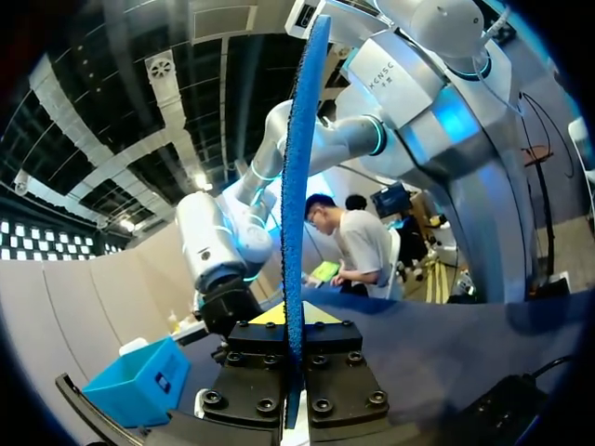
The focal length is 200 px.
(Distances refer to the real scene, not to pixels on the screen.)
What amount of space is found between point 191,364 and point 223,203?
1942mm

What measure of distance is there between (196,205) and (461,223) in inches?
29.13

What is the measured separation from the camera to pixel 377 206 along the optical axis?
100.20 inches

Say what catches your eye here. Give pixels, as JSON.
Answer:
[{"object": "insole", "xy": [298, 177]}]

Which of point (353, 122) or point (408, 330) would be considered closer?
point (408, 330)

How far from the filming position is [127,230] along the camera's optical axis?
5074 millimetres

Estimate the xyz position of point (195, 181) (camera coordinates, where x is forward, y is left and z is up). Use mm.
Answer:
(5596, 3208, 1470)

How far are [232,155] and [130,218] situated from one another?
4.395m

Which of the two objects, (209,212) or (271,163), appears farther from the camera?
(271,163)

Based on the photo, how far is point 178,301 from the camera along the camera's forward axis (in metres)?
2.121

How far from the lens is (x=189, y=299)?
214.7cm

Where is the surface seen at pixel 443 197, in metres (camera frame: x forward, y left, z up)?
(0.505, -0.483, 0.099)

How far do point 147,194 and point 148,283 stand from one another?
12.870 ft

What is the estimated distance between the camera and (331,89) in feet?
16.573

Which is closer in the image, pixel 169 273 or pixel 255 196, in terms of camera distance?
pixel 255 196

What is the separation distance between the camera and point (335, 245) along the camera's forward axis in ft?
7.433

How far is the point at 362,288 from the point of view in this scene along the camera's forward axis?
103.2cm

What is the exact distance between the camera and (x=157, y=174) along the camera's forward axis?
15.020 ft
